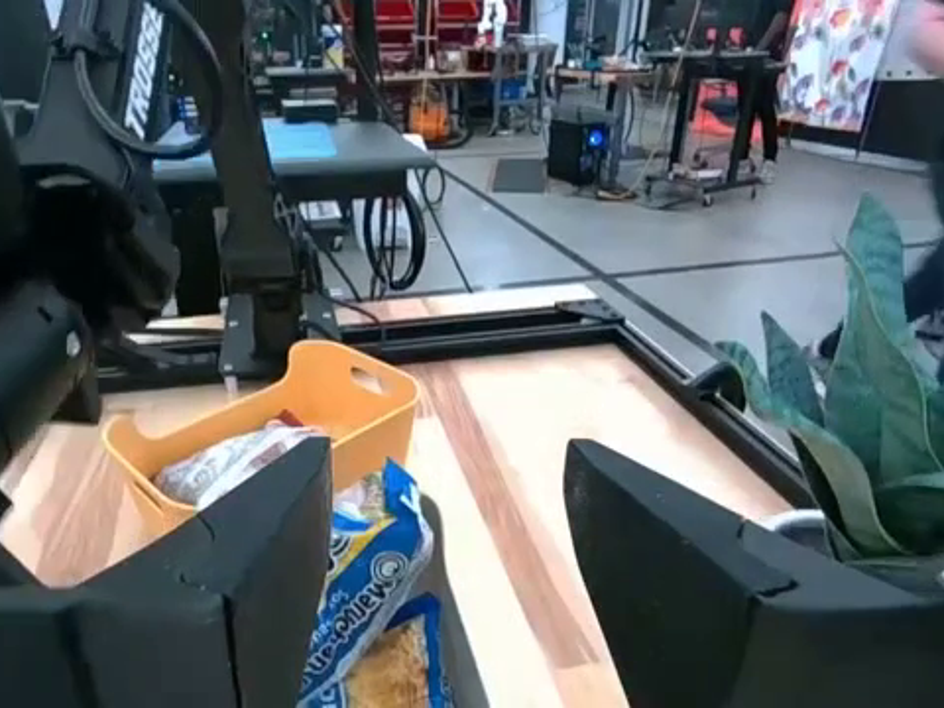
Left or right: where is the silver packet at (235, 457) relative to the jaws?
Left
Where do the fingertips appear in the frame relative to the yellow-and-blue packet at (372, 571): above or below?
Above
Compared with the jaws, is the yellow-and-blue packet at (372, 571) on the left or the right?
Left
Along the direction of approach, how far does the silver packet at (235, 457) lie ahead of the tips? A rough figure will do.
12 inches
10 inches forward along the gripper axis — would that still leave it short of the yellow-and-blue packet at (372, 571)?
No
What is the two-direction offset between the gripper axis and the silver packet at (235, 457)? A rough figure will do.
Left: 5 inches, down: 7 inches
